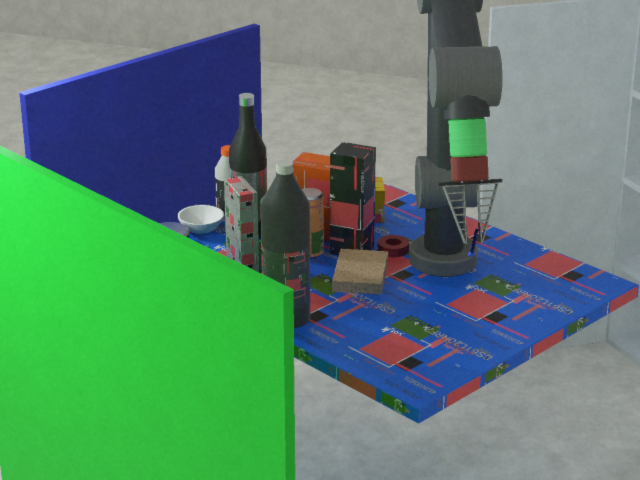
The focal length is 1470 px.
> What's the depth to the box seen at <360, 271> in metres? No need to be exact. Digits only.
2.8
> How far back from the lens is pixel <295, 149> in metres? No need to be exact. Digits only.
5.3
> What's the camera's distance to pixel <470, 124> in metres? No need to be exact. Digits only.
2.5
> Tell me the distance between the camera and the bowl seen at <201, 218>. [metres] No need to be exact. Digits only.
3.1
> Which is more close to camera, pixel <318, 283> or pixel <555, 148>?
pixel <318, 283>
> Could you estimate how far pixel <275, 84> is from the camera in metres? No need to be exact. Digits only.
5.9
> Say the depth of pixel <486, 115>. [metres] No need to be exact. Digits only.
2.5
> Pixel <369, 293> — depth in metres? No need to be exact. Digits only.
2.8
